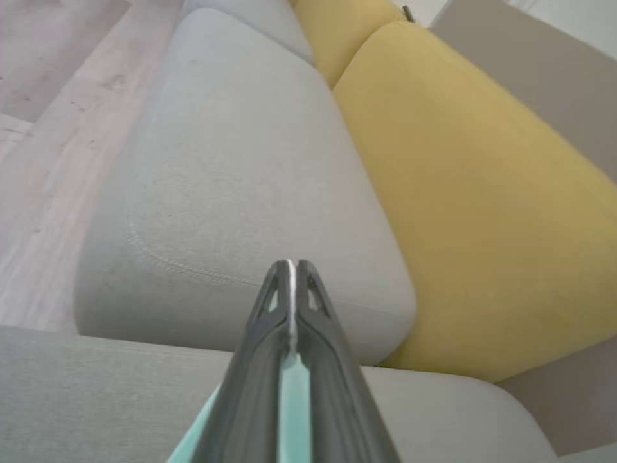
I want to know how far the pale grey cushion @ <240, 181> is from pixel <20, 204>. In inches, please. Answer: Close to 20.8 in.
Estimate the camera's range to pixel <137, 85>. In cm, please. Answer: Roughly 113.1 cm from the viewpoint.
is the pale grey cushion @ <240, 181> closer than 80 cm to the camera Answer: yes
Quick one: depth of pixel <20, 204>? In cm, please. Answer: Its depth is about 62.7 cm.
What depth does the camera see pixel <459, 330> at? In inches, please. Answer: Somewhere near 23.6 in.
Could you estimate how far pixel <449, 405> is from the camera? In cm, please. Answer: I'd estimate 43.9 cm.
